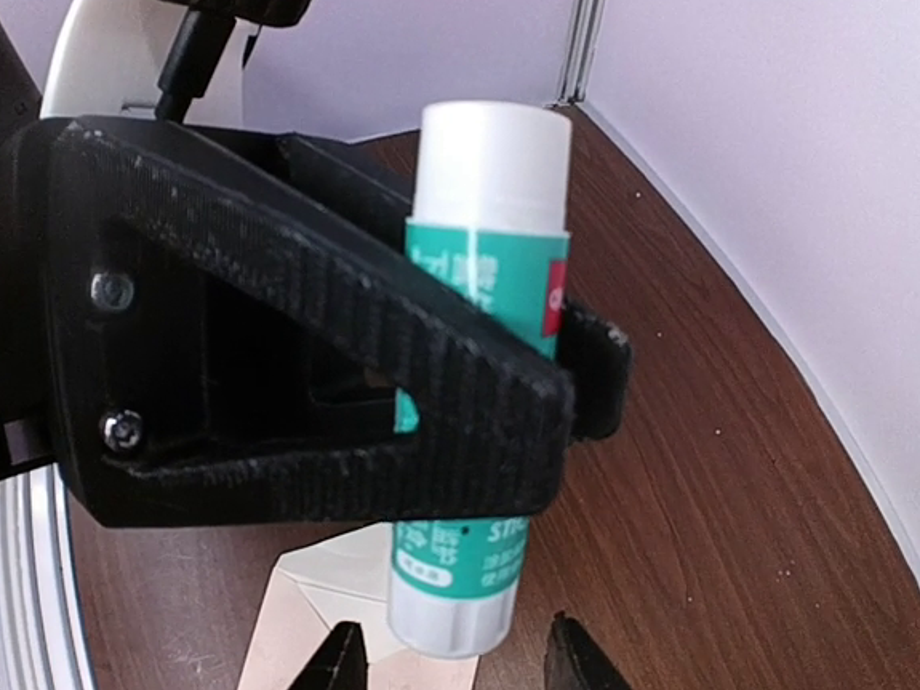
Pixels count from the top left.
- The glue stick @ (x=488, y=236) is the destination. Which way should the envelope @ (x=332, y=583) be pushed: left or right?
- right
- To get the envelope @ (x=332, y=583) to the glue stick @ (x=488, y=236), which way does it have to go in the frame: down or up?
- up
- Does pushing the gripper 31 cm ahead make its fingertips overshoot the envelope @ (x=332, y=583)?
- yes
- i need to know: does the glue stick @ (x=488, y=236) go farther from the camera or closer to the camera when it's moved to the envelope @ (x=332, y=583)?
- farther
